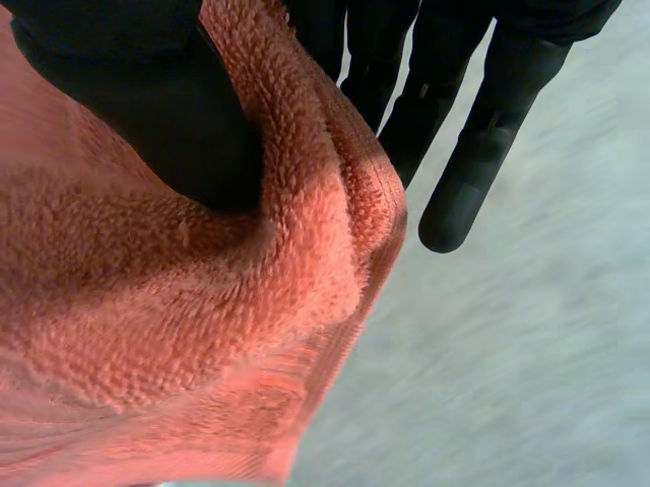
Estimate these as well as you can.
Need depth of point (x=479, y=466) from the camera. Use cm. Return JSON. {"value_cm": 52.6}
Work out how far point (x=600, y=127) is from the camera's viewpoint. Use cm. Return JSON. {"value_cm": 54.3}
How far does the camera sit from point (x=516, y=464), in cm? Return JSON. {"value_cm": 52.3}
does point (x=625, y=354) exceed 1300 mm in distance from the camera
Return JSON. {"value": false}
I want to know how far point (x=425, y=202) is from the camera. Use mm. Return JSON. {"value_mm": 547}
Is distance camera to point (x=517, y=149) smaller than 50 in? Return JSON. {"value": true}
